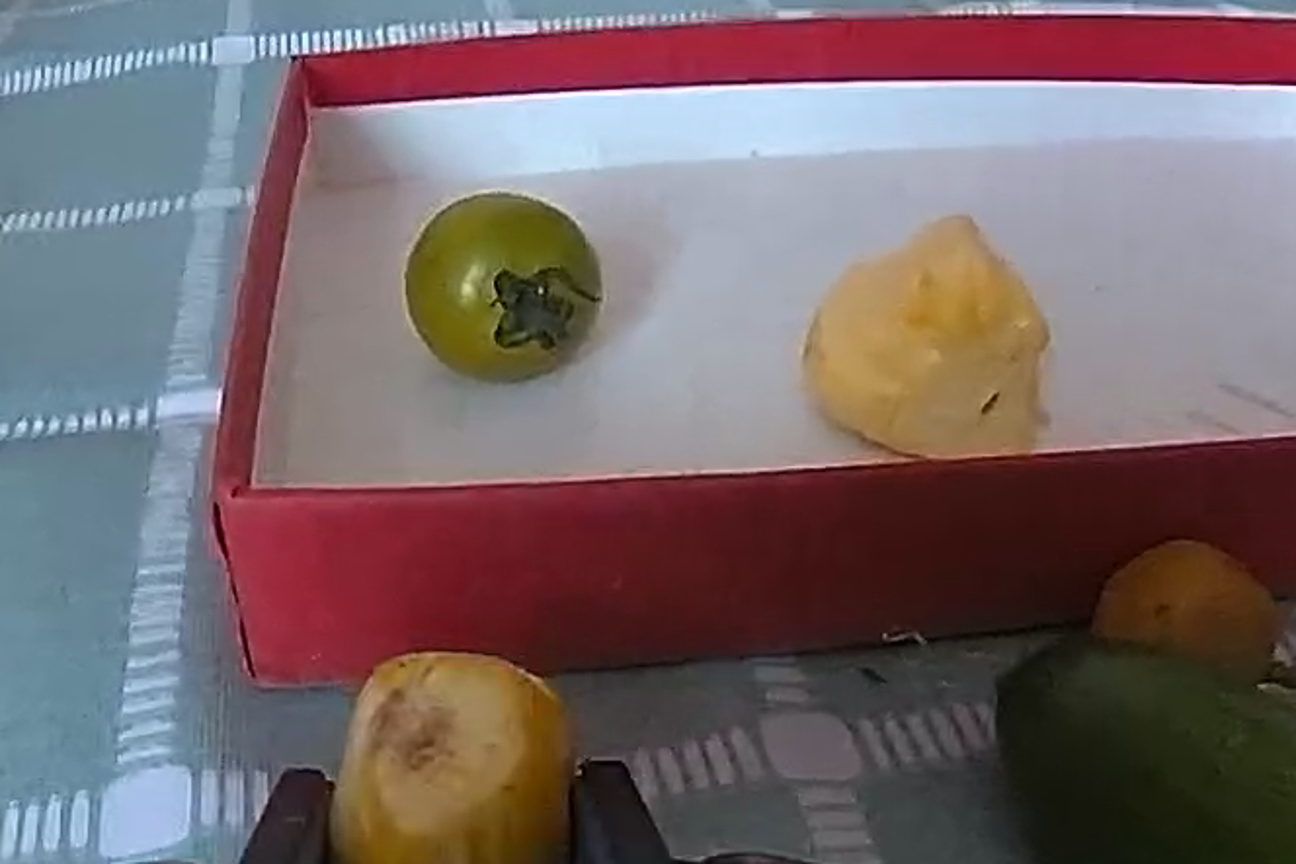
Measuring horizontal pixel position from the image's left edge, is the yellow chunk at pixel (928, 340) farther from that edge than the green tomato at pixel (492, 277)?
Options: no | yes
yes
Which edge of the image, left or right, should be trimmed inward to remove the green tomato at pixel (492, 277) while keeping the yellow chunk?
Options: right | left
left
